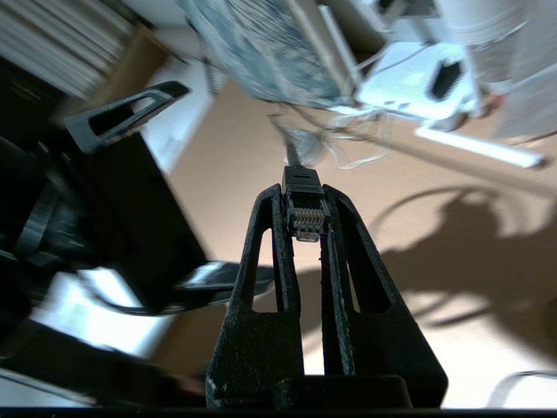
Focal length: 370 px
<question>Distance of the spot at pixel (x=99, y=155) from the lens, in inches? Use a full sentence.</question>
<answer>From the viewpoint of this photo, the spot at pixel (x=99, y=155) is 7.6 inches away.</answer>
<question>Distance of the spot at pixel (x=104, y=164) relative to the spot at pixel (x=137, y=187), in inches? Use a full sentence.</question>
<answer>The spot at pixel (x=137, y=187) and the spot at pixel (x=104, y=164) sit about 0.8 inches from each other.</answer>
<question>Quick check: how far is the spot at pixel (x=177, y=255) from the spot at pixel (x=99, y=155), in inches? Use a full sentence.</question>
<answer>The spot at pixel (x=99, y=155) lies at a distance from the spot at pixel (x=177, y=255) of about 2.7 inches.</answer>
